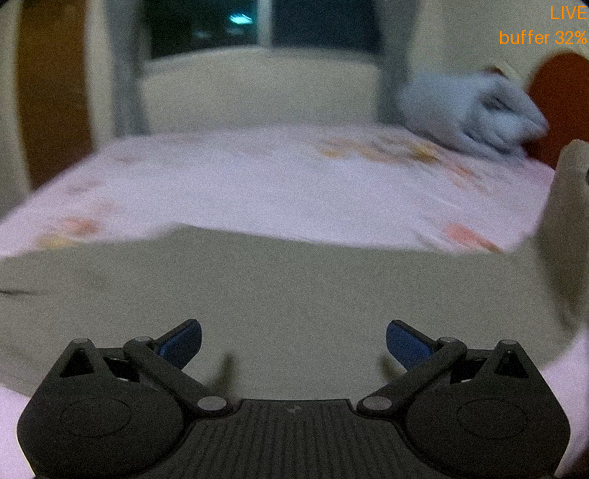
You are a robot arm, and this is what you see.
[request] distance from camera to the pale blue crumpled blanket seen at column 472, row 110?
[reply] 30.7 in
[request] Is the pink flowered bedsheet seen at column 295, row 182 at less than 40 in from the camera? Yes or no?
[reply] yes
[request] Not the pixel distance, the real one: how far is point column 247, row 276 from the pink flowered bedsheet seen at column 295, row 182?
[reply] 12.0 in
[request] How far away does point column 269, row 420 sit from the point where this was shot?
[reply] 2.1 in
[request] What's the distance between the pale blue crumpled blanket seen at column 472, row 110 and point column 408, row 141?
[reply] 11.3 in
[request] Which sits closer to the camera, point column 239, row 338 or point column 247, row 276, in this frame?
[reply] point column 239, row 338
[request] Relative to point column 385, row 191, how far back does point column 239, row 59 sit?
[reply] 39.8 in
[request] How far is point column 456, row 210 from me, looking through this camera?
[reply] 17.4 in
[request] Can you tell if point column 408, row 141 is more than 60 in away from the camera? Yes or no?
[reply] no
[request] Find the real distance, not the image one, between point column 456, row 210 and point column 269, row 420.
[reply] 19.4 in
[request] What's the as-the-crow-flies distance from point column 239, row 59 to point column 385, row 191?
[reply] 61.3 in
